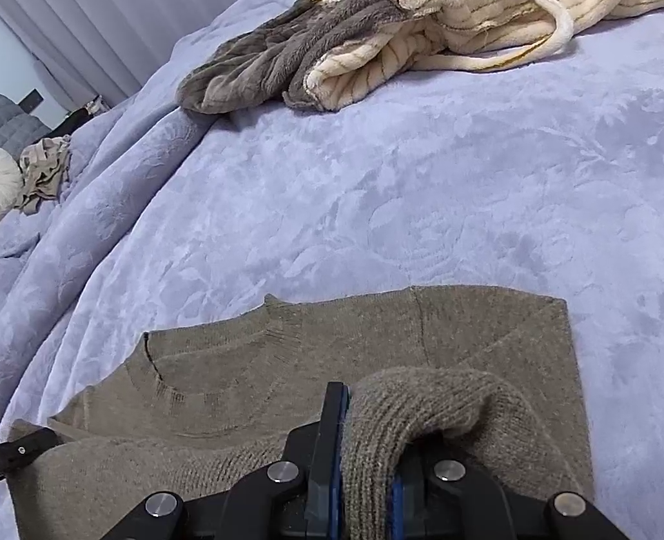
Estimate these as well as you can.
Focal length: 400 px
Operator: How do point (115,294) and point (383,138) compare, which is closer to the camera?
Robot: point (383,138)
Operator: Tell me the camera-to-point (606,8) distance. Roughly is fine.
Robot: 30 centimeters
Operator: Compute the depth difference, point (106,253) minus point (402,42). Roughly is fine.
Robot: 12 centimeters
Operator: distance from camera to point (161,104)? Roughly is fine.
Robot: 57 centimeters
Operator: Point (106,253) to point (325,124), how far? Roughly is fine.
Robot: 35 centimeters
